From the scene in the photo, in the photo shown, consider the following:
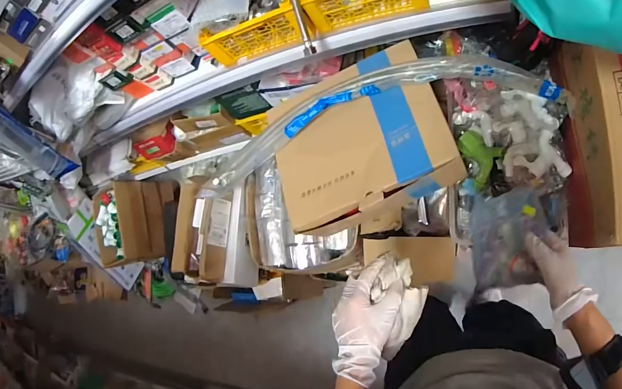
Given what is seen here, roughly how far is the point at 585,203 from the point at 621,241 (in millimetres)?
154

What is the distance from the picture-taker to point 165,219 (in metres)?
1.370

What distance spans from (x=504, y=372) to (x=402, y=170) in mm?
365

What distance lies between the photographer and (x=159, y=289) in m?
1.802

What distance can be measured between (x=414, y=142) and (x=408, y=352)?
2.845 feet

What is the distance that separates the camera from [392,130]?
24.08 inches

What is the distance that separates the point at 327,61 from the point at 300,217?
36.0 cm

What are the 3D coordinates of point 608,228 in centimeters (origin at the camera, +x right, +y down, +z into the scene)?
(37.6, 4.5, 33.4)

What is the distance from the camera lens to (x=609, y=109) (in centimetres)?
33.1

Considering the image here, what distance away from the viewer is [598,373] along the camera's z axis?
0.255m

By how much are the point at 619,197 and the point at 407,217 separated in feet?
1.509

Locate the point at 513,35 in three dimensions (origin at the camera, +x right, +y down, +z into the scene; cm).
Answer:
(39.3, -32.7, 57.5)

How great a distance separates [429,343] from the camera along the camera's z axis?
1118 mm

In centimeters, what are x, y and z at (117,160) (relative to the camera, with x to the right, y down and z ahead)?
(-75.6, -12.6, 122.3)

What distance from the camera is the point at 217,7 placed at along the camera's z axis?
0.572m

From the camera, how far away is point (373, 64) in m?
0.657

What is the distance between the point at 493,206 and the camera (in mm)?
458
